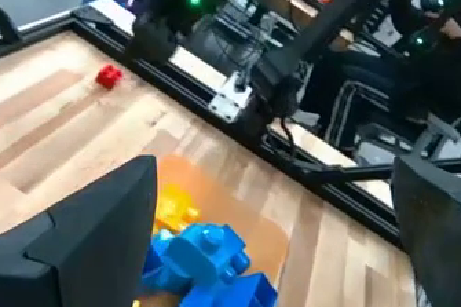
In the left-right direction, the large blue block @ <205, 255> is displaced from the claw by 45 millimeters left.
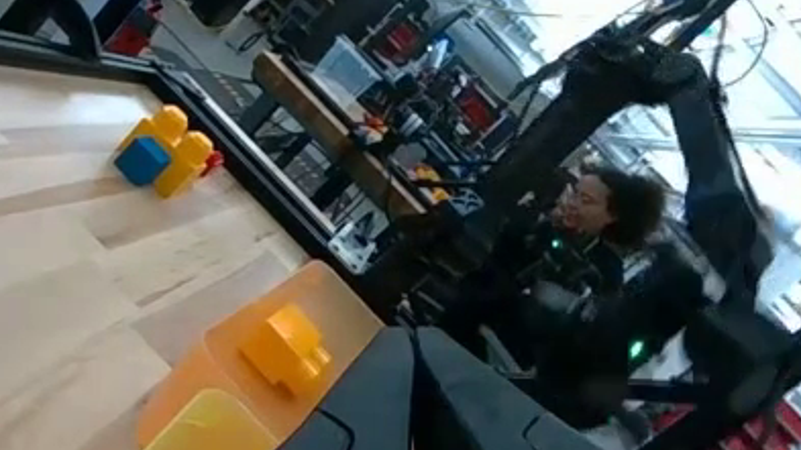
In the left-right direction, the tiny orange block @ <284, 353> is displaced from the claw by 62 millimeters left.
